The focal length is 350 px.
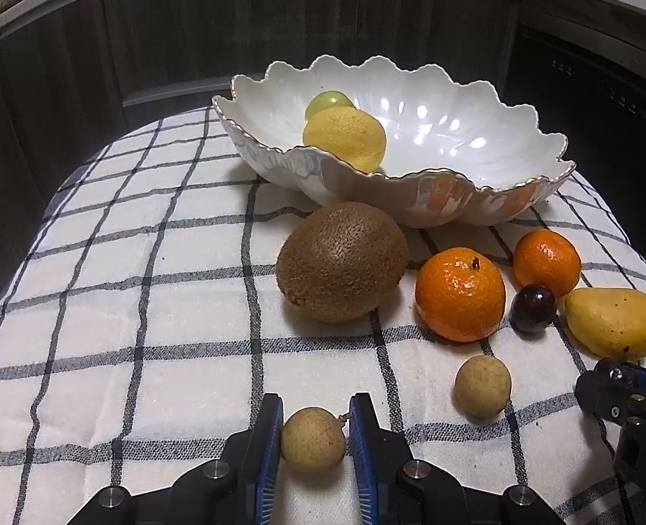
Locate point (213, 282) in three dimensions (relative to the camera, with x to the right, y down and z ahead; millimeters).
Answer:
(-62, 10, 191)

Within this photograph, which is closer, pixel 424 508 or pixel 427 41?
pixel 424 508

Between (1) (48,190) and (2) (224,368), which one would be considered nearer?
(2) (224,368)

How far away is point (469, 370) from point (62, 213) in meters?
0.33

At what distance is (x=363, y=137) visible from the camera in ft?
0.75

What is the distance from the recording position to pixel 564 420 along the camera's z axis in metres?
0.13

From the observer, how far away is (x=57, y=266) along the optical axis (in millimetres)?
199

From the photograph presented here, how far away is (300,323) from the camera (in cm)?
17.3

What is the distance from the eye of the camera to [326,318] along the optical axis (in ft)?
0.51

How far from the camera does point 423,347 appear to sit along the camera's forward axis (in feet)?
0.54

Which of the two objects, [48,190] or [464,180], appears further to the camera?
[48,190]

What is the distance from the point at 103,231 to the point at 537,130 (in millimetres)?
374

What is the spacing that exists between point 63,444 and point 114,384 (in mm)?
41

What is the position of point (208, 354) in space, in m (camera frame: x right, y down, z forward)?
(-0.054, 0.043, 0.156)

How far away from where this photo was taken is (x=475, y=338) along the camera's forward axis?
156 mm

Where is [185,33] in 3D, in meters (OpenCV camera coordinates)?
(-0.312, -0.556, 0.657)

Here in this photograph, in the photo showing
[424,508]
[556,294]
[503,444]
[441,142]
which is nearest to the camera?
[424,508]

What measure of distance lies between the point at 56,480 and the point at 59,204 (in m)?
0.26

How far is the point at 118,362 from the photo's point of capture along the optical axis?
0.486ft

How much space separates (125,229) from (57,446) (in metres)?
0.16

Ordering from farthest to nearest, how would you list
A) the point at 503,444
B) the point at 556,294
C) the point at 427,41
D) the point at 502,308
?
the point at 427,41 > the point at 556,294 > the point at 502,308 > the point at 503,444

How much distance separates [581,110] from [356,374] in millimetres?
720

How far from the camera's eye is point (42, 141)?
0.74m
